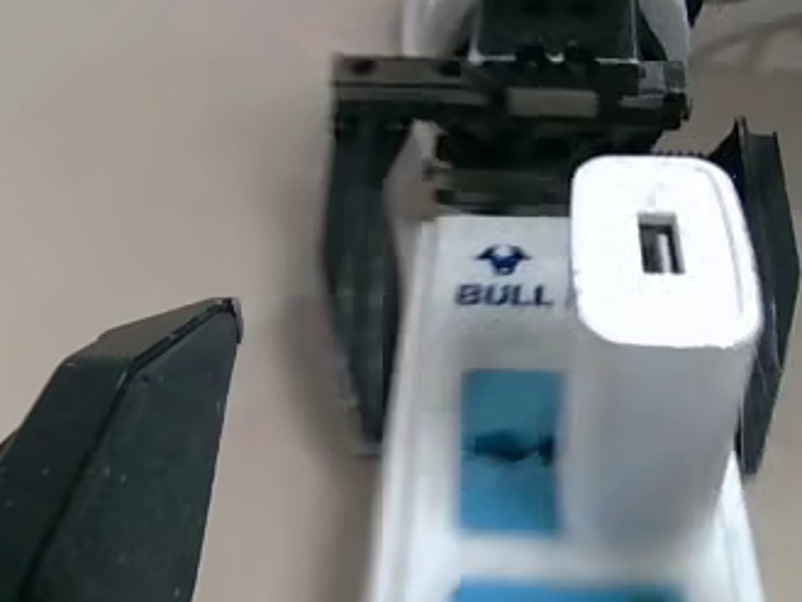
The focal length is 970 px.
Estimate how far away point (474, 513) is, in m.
0.150
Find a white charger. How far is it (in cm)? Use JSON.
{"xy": [669, 310], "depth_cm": 12.3}
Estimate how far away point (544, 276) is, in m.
0.194
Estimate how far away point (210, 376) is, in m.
0.097
